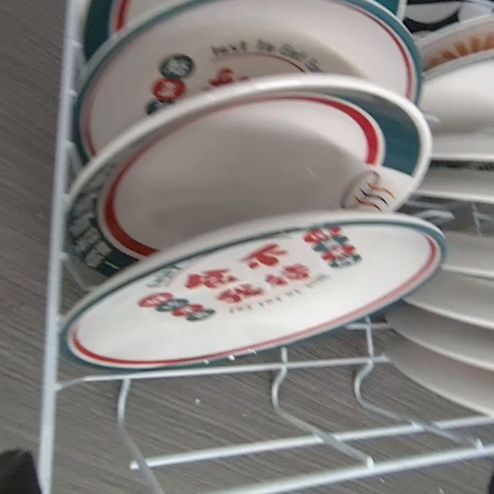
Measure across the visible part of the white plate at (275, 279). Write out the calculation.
Actual size ≈ 18.4 cm
Opposite edges: (64, 326), (441, 246)
Size in pixels = √((441 - 64)² + (326 - 246)²) = 385 px
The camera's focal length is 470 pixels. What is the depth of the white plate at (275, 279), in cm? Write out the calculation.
Depth = focal length · actual size / size in pixels = 470 · 18.4 / 385 = 22.5 cm
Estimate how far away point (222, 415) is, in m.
0.331
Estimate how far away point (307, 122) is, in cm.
21.9
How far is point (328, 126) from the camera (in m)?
0.223
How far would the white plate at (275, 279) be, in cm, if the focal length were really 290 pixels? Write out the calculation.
Depth = focal length · actual size / size in pixels = 290 · 18.4 / 385 = 13.9 cm
